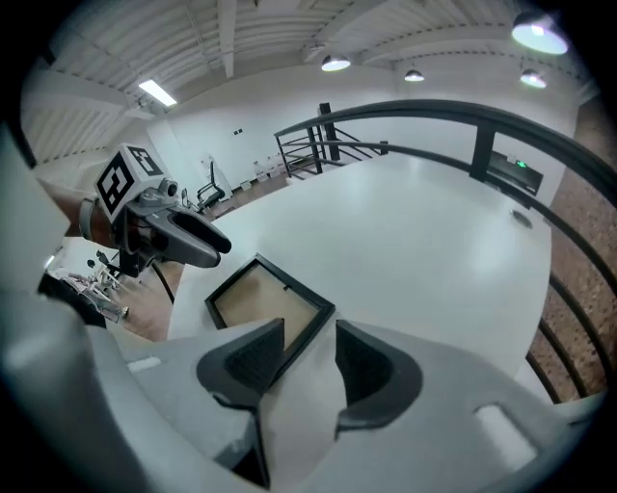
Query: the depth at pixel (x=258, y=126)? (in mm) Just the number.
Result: 2730
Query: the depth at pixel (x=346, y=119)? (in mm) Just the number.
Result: 768
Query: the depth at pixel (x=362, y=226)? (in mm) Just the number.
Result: 233
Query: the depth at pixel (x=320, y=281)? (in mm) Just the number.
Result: 181
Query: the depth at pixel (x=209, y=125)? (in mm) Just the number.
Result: 2280
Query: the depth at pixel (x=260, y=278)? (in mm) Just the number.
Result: 205
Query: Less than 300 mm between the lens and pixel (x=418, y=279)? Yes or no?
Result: yes
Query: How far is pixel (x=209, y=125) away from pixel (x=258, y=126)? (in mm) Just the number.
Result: 1129
